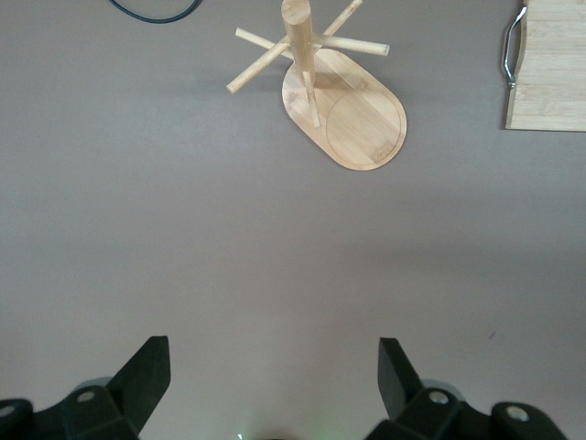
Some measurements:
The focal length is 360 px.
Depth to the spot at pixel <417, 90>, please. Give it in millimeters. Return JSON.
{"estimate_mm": 564}

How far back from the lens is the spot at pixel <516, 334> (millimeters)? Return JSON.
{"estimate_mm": 631}

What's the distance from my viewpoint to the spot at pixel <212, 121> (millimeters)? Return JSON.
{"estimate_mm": 592}

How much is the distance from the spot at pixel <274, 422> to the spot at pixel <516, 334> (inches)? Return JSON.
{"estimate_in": 19.0}

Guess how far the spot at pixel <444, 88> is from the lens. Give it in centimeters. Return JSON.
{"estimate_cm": 56.1}

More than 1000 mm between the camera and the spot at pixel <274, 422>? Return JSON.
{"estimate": false}

